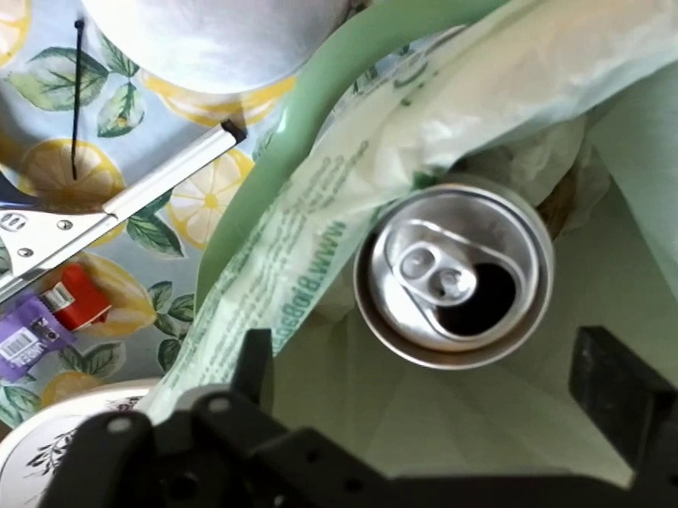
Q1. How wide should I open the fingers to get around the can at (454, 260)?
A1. Around 2.2 inches

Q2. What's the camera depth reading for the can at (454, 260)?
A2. Around 5.9 inches

